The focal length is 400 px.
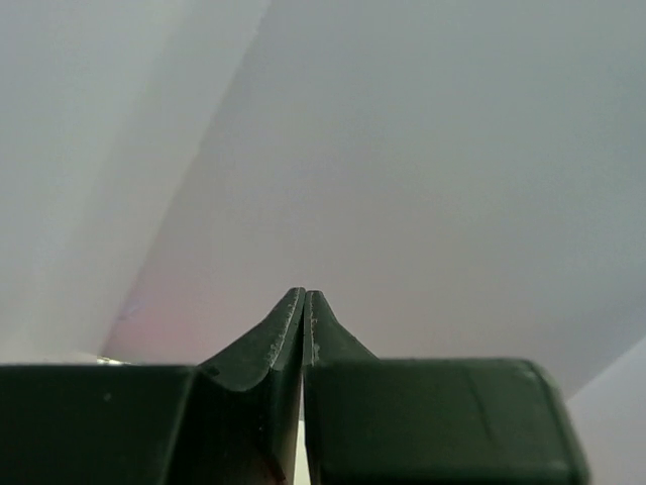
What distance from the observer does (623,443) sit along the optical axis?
0.973 metres

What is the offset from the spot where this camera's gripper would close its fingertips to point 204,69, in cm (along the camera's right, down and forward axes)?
(-14.9, -25.9, 37.9)

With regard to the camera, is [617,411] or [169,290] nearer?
[169,290]

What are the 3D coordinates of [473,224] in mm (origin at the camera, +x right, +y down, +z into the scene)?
(288, -45, 731)

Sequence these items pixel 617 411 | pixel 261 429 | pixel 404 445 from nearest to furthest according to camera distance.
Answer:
1. pixel 404 445
2. pixel 261 429
3. pixel 617 411

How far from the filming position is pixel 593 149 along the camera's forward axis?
0.666m

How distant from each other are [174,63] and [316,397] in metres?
0.581

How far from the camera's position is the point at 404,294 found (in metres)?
0.822

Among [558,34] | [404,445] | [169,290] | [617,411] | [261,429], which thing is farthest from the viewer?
[617,411]

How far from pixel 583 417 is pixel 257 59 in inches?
47.52

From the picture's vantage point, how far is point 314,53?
533mm

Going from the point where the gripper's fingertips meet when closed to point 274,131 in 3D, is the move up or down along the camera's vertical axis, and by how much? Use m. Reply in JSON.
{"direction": "up", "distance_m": 0.193}

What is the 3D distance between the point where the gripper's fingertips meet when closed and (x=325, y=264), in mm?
607

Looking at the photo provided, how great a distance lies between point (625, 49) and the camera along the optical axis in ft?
1.867

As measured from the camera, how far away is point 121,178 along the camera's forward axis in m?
0.599

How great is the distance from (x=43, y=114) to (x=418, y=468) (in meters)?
0.649

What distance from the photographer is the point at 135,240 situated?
2.207ft

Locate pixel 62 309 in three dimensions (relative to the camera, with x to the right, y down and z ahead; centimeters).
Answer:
(-47.1, 11.1, 71.6)

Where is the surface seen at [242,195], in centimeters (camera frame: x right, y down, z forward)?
(-12.6, -8.9, 65.6)

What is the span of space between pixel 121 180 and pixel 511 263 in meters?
0.736

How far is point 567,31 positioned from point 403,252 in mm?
419

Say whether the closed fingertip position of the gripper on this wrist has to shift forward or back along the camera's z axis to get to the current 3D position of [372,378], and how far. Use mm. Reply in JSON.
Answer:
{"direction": "back", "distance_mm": 116}

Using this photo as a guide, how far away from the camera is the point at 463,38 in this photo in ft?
1.762

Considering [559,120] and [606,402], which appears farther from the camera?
[606,402]

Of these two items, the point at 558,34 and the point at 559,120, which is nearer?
the point at 558,34

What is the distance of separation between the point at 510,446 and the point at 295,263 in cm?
72.2

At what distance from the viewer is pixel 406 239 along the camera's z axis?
29.19 inches
